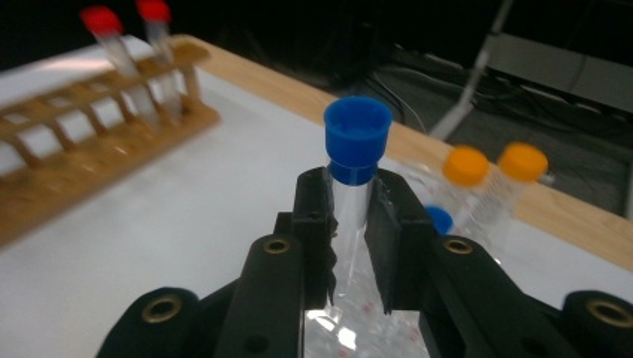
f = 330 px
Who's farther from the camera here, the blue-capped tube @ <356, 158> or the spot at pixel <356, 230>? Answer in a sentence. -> As for the blue-capped tube @ <356, 158> and the spot at pixel <356, 230>, the farther away is the spot at pixel <356, 230>.
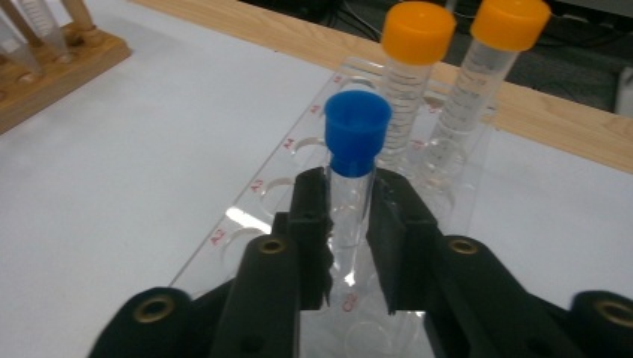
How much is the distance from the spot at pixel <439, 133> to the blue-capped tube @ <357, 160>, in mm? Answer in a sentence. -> The spot at pixel <439, 133> and the blue-capped tube @ <357, 160> are 80 mm apart.
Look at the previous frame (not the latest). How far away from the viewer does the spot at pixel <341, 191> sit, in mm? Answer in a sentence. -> The spot at pixel <341, 191> is at a depth of 83 mm.
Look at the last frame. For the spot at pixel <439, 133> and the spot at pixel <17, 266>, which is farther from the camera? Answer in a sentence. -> Given the spot at pixel <439, 133> and the spot at pixel <17, 266>, the farther one from the lens is the spot at pixel <17, 266>.
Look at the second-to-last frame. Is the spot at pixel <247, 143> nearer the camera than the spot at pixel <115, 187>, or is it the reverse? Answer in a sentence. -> Measured from the camera, the closer of the spot at pixel <247, 143> and the spot at pixel <115, 187> is the spot at pixel <115, 187>.
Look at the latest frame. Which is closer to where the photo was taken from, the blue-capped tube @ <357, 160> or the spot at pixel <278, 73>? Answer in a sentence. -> From the camera's viewpoint, the closer of the blue-capped tube @ <357, 160> and the spot at pixel <278, 73> is the blue-capped tube @ <357, 160>.
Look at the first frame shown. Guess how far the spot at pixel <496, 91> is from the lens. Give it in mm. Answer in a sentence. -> Looking through the camera, the spot at pixel <496, 91> is about 1751 mm away.
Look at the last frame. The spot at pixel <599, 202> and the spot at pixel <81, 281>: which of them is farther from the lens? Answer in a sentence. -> Of the spot at pixel <599, 202> and the spot at pixel <81, 281>, the more distant from the viewpoint is the spot at pixel <599, 202>.
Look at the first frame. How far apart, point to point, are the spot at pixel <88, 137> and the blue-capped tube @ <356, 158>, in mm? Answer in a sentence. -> Measured in 3D, the distance from the spot at pixel <88, 137> to the blue-capped tube @ <356, 158> is 343 mm.
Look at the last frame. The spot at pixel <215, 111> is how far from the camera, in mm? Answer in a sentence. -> Along the camera's viewing axis, the spot at pixel <215, 111> is 251 mm out.
